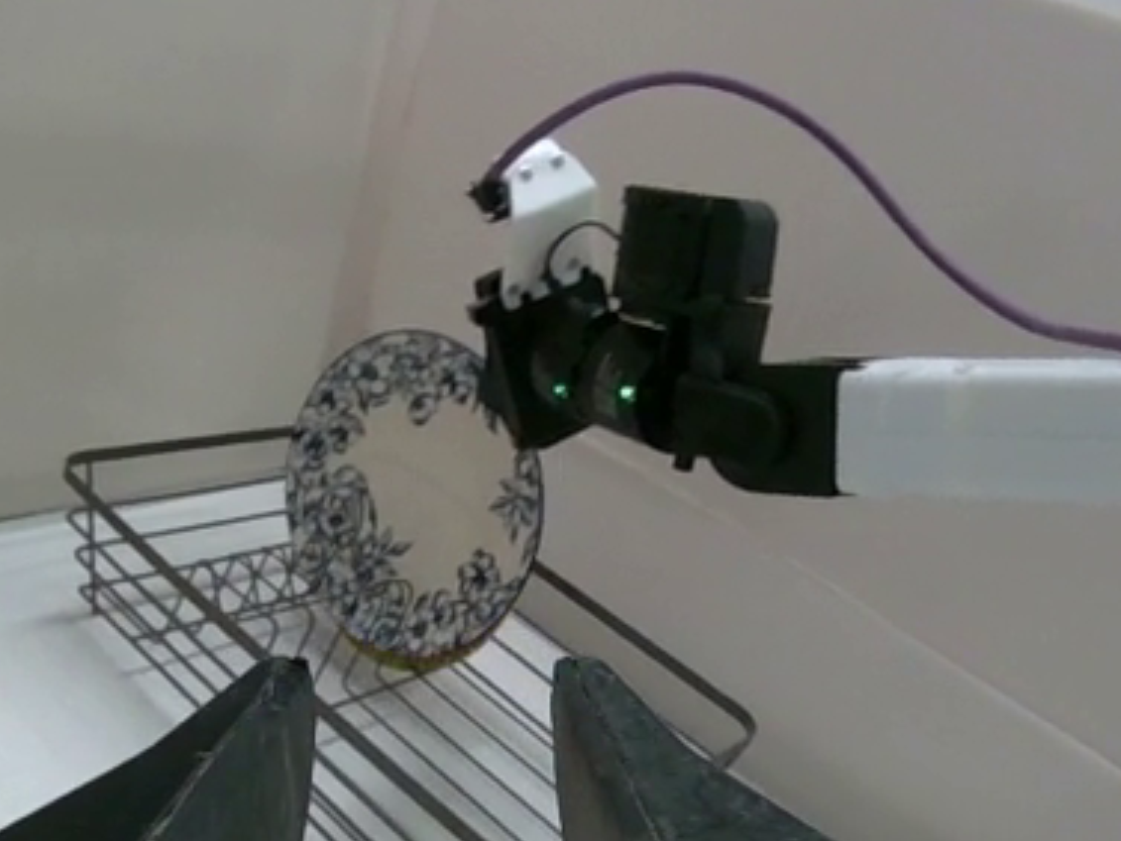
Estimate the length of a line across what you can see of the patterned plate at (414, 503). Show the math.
True size ≈ 21.5 cm
Edges: (334, 367), (485, 637)
Size in pixels = √((485 - 334)² + (637 - 367)²) = 309 px
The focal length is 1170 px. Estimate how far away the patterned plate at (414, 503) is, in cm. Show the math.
Distance from the camera = focal length · true size / size in pixels = 1170 · 21.5 / 309 = 81.4 cm
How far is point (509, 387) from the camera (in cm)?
62.3
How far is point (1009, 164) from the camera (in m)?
0.703
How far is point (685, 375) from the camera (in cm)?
53.0
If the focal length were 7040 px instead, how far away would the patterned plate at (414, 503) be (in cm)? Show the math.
Distance from the camera = focal length · true size / size in pixels = 7040 · 21.5 / 309 = 489.8 cm
